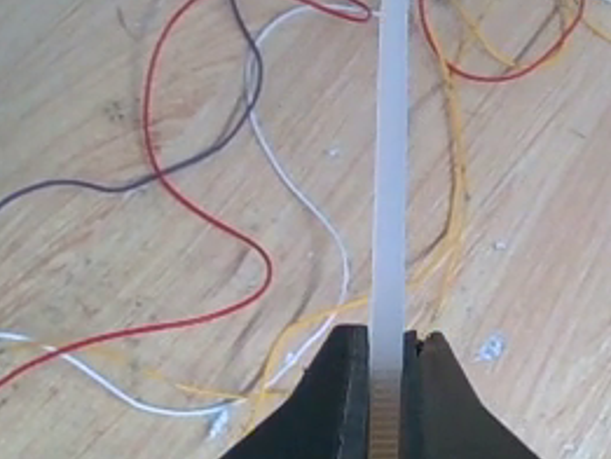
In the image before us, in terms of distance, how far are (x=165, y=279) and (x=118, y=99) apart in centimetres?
8.0

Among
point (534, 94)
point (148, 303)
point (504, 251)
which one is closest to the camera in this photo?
point (148, 303)

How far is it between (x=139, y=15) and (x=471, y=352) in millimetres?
203

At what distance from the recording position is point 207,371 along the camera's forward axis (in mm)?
358

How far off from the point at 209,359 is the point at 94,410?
0.046 meters

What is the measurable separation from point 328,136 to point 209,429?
13.5 centimetres

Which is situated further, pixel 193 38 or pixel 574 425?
pixel 193 38

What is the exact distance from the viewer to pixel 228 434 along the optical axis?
1.152 ft

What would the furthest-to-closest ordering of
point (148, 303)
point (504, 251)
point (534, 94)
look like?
point (534, 94) → point (504, 251) → point (148, 303)

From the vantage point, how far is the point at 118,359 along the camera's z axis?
1.158 ft

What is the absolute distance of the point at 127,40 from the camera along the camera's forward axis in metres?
0.399

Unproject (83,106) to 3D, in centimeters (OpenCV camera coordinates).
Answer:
(-9.0, -5.0, 38.6)

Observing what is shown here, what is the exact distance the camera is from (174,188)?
1.249 ft

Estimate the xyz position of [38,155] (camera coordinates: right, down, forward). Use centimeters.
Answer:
(-10.5, -2.9, 37.5)

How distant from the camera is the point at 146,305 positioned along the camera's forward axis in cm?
36.2

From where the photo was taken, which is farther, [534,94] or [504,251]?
[534,94]

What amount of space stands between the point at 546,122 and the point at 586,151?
0.076 feet

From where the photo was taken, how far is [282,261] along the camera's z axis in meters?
0.379

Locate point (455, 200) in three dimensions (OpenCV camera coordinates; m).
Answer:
(0.067, -0.013, 0.402)

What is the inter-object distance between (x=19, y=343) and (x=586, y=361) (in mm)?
231

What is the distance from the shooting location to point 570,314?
0.394m

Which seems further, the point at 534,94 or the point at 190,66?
the point at 534,94

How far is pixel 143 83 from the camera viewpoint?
0.394 m
